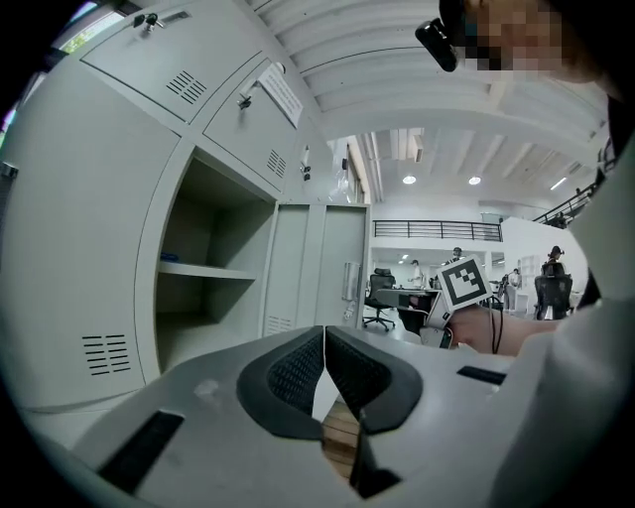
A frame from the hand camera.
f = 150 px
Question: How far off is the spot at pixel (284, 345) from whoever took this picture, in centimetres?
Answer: The spot at pixel (284, 345) sits about 7.6 cm away.

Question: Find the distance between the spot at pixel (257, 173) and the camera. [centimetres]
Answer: It's about 32.7 cm away.

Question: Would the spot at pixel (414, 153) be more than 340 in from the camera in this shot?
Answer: no

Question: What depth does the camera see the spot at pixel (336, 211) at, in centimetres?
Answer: It's 37.8 cm away.

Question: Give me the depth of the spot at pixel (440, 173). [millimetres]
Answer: 4222 mm from the camera.

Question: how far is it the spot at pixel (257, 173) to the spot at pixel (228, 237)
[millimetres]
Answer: I get 290 mm.

